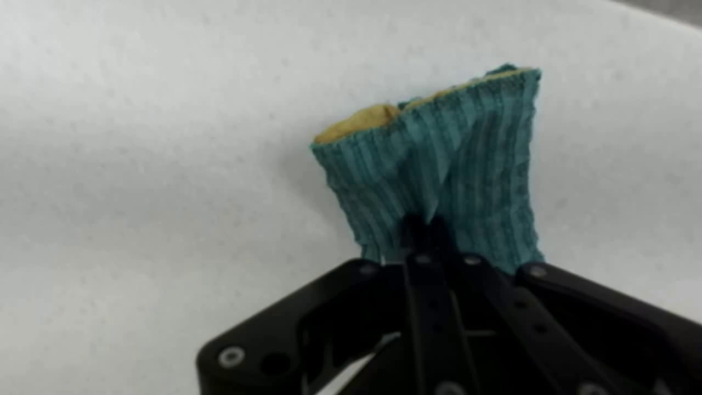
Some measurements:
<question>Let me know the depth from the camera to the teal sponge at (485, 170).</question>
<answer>About 14.7 centimeters.</answer>
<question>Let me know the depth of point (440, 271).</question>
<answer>About 11.9 centimeters.</answer>
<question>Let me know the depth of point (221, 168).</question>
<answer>About 18.1 centimeters.</answer>
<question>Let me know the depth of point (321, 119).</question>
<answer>About 17.0 centimeters.</answer>
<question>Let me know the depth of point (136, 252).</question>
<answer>About 19.8 centimeters.</answer>
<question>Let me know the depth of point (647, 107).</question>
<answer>About 15.4 centimeters.</answer>
